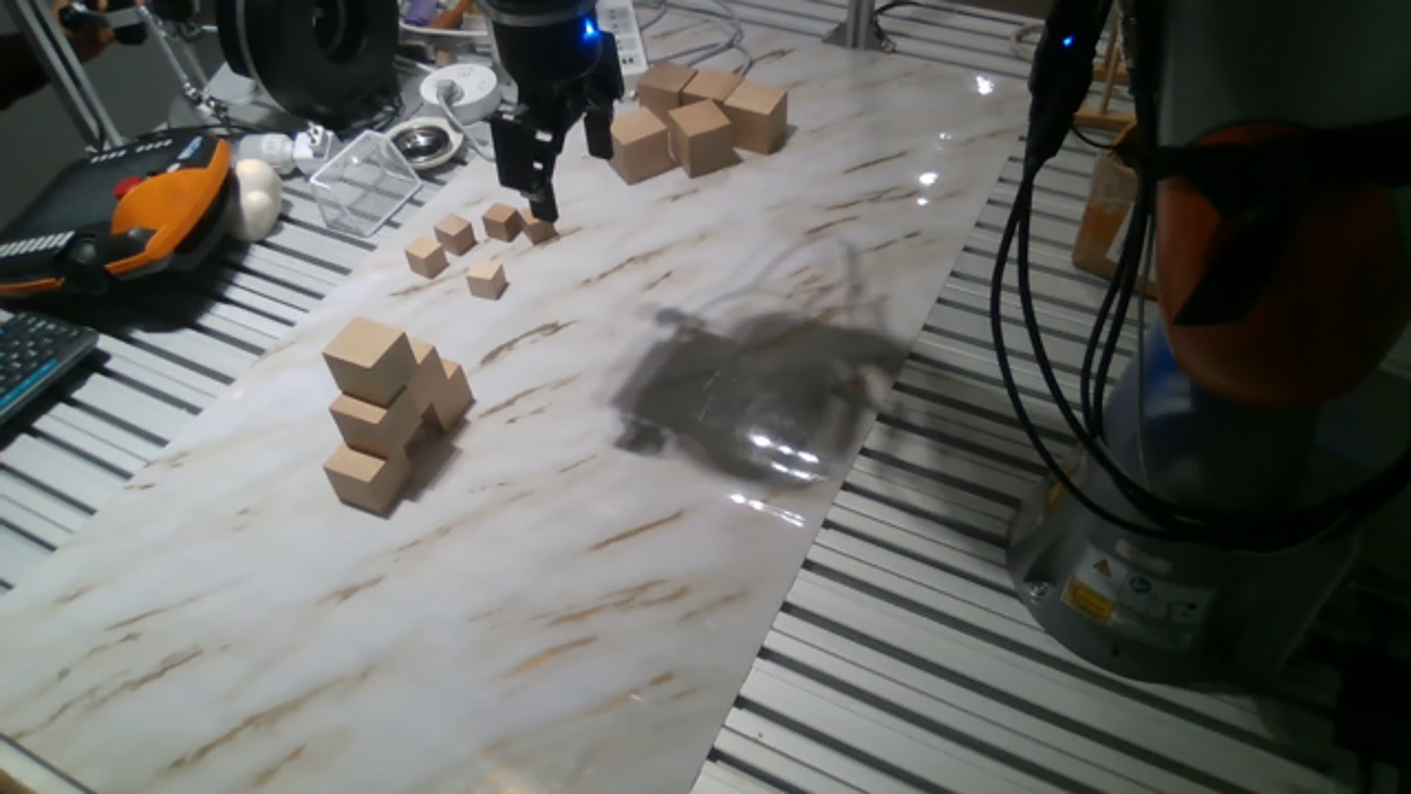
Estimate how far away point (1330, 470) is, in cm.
66.3
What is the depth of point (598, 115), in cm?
83.5
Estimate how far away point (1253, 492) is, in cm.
64.9
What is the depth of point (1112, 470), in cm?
69.0
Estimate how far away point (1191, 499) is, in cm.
65.7
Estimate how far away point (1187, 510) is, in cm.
65.9
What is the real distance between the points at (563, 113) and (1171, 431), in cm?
48.3
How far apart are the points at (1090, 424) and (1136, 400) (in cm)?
3.9
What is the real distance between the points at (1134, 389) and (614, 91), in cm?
46.4
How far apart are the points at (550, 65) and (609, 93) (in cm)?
12.0
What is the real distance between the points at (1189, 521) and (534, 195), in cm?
52.2
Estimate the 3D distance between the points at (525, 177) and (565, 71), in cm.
8.1
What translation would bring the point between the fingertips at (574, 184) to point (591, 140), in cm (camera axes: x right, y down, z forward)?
1.3, -4.1, 1.6
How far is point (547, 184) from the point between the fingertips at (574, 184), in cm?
6.0
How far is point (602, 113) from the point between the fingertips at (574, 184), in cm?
6.2
